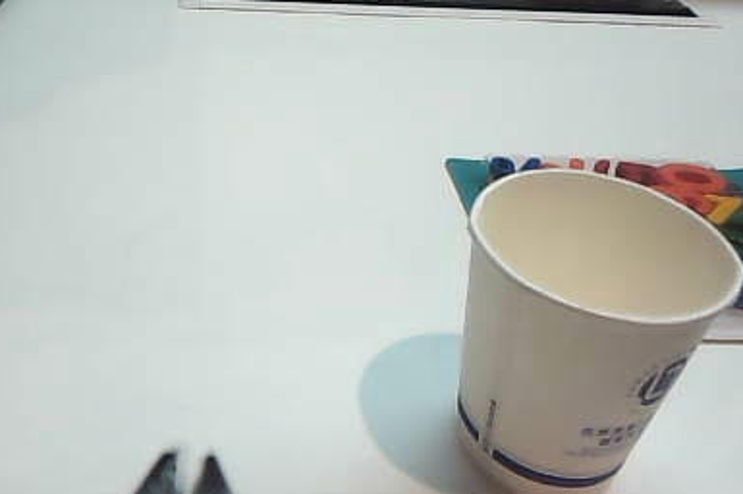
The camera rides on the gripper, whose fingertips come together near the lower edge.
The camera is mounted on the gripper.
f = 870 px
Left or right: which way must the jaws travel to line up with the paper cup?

right

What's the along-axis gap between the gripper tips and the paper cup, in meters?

0.113 m

